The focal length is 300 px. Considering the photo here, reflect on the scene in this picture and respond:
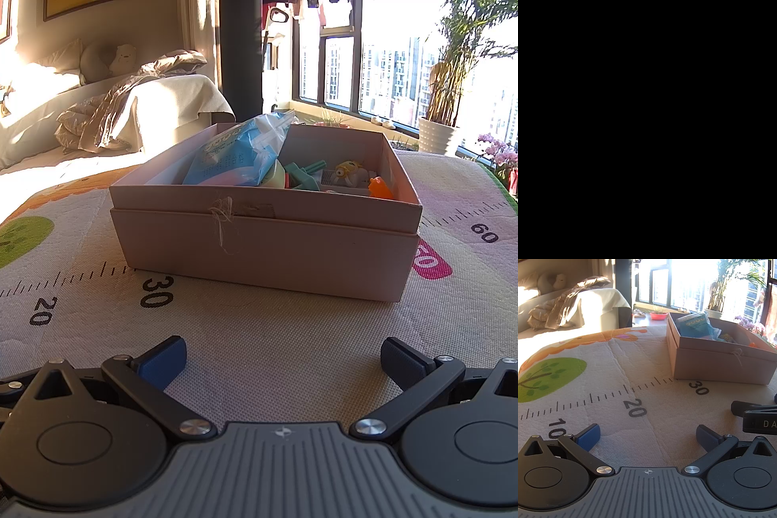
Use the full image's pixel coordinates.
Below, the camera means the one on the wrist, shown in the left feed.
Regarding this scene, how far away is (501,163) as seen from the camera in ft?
3.587

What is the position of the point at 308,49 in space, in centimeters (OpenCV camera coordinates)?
(56.3, -270.0, 309.9)

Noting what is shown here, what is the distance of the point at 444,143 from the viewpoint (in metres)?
1.493

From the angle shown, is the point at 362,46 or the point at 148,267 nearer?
the point at 148,267

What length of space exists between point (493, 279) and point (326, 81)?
3650 millimetres

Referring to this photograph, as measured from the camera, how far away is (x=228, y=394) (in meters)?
0.133

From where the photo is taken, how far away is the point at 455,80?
1304 millimetres

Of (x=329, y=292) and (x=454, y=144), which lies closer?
(x=329, y=292)

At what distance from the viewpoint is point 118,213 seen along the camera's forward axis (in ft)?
0.612

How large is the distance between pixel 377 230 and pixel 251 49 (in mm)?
1438

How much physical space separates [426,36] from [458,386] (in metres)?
2.854

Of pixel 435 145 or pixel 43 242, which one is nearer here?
pixel 43 242

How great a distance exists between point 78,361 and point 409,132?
8.550ft

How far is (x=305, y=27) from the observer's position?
9.548ft

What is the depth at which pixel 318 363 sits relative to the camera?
14.5cm

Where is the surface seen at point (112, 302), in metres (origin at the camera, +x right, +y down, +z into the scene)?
(-0.103, 0.029, 0.189)

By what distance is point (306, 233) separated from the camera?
0.159 metres
